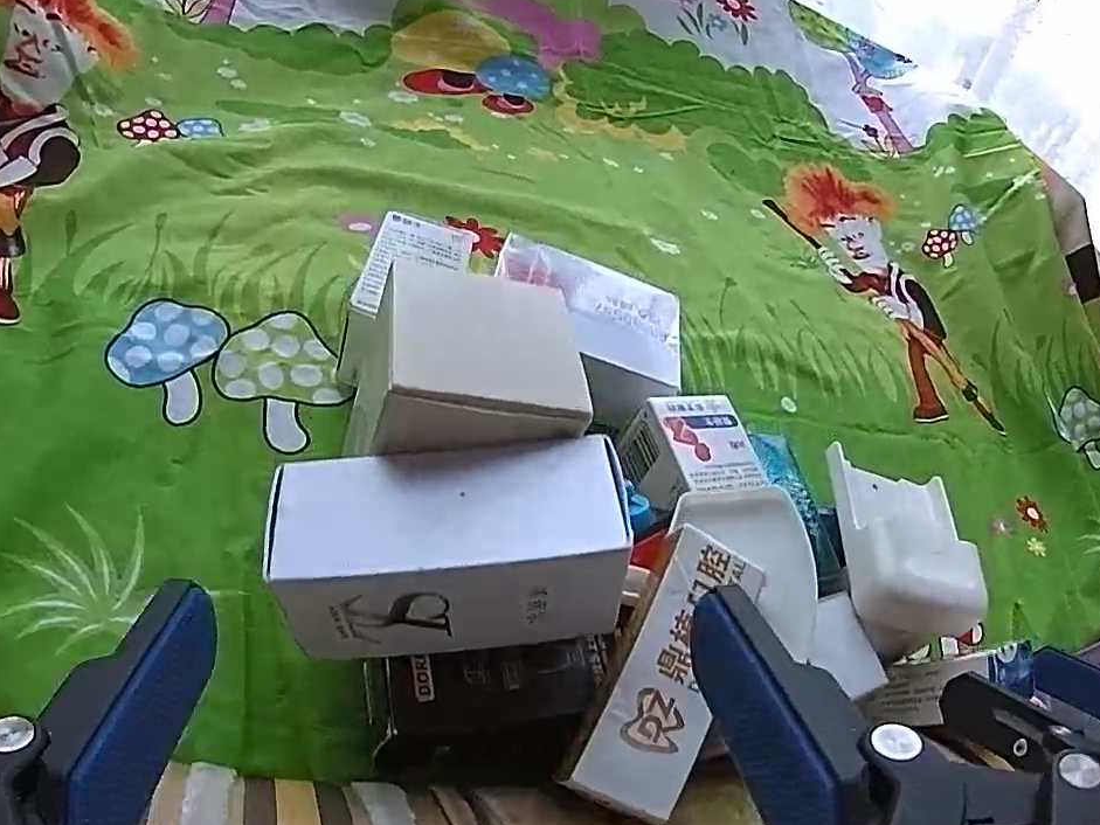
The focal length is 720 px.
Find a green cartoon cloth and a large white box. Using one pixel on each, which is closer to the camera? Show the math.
Green cartoon cloth: pixel (128, 99), depth ≈ 37.3 cm
Large white box: pixel (452, 547), depth ≈ 15.7 cm
Compare the depths: 15.7 < 37.3
Answer: large white box
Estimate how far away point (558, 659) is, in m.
0.193
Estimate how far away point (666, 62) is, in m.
0.541
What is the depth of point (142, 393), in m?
0.256
